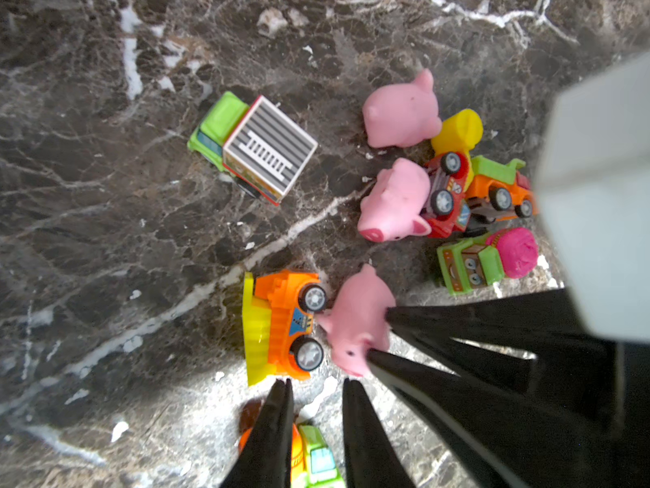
The z-distance from the camera to the spot at (457,392) is 9.1 cm.
The distance from the camera to the spot at (56,468) exceeds that to the spot at (605,462) by 5.0 cm.
The range from the camera to the spot at (344,254) is 15.9 cm.
